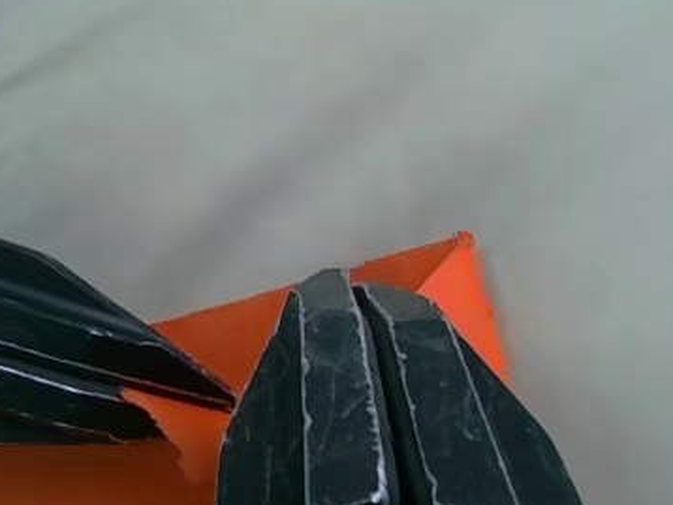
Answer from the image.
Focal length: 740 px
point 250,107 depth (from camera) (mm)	162
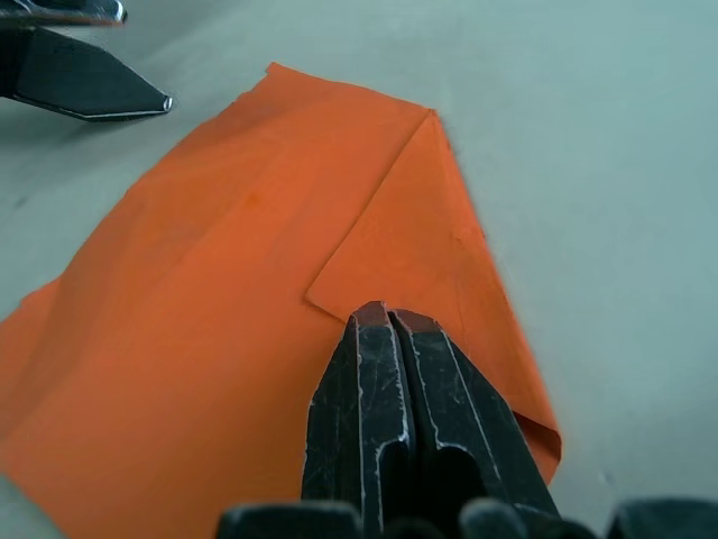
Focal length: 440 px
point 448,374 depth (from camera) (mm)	68
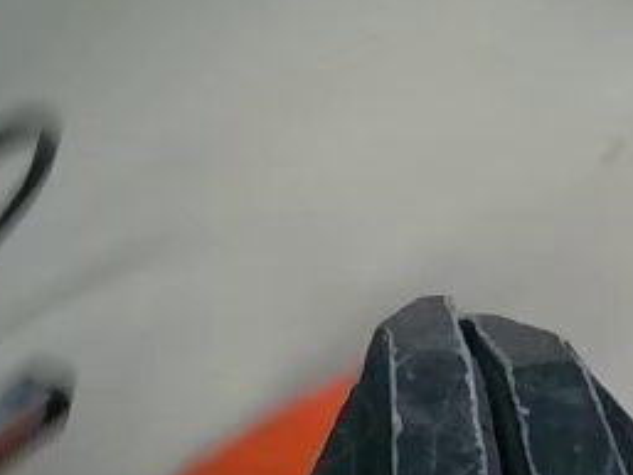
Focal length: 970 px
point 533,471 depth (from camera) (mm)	66
